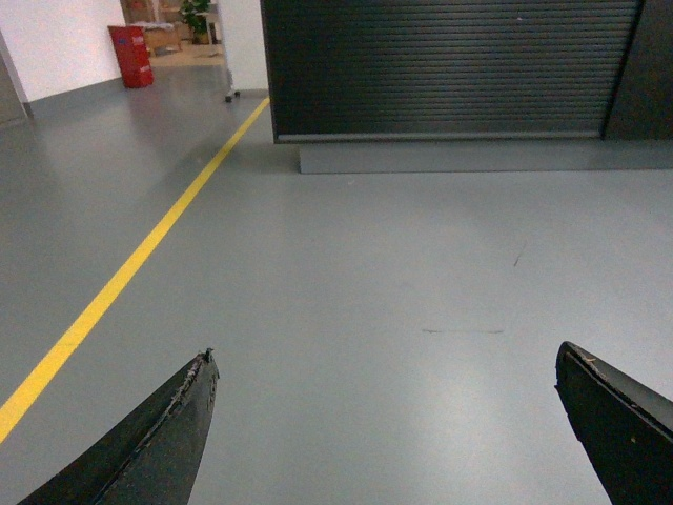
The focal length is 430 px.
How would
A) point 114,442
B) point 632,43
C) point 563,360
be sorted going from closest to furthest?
point 114,442
point 563,360
point 632,43

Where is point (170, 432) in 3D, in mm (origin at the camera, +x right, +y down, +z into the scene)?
(-33, 32, 78)

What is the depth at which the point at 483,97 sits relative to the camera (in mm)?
1626

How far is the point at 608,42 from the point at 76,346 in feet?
6.277

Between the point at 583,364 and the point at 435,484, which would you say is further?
the point at 435,484

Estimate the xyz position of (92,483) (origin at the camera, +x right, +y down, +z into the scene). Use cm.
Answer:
(-3.8, 3.4, 6.3)

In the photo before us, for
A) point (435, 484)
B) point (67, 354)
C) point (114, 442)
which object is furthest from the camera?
point (67, 354)

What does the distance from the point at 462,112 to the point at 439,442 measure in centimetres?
133.0

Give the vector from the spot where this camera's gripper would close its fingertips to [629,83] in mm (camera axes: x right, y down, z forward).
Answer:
(1061, -694, 1486)

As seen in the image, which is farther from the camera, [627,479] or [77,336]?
[77,336]

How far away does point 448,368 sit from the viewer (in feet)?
2.770

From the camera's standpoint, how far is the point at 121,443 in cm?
7.1

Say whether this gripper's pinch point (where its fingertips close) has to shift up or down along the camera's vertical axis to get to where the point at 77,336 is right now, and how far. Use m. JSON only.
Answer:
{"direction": "down", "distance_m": 0.152}

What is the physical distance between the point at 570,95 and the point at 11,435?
193.7 cm

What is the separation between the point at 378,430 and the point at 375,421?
0.019m

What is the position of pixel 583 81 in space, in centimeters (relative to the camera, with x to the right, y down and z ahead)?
(89.2, -67.8, 158.1)

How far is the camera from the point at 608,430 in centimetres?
8.1

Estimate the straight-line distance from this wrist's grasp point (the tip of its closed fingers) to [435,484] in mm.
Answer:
658

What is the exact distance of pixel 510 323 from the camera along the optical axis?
3.143 ft

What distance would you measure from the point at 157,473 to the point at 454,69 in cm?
175.2

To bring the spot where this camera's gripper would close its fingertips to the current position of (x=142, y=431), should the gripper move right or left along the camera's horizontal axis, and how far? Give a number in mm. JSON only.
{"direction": "left", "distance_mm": 44}

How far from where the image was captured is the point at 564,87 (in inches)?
62.72

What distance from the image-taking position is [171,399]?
0.266ft

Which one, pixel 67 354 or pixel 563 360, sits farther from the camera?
pixel 67 354

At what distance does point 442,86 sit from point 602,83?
600 mm

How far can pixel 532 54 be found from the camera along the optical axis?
5.129 feet

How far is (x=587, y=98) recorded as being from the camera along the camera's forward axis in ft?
5.274
